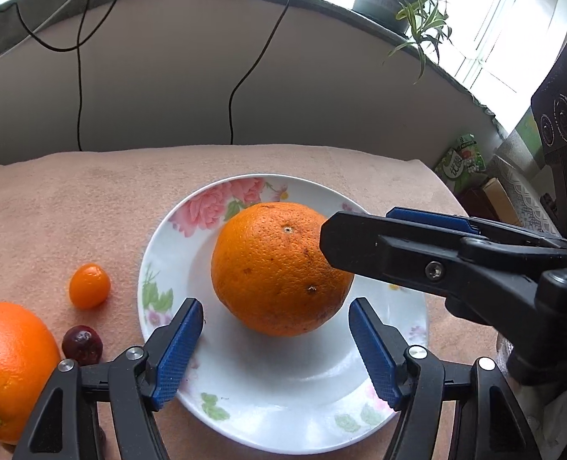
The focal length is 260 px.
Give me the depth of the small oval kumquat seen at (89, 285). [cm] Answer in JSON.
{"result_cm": 10.6}

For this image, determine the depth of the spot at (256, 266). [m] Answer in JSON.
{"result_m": 0.105}

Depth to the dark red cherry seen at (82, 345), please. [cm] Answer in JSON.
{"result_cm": 8.7}

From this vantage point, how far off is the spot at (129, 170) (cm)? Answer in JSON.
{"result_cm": 18.7}

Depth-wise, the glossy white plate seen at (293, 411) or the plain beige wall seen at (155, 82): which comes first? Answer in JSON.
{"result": "glossy white plate"}

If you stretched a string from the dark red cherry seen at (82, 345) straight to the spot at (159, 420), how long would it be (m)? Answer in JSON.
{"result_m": 0.054}

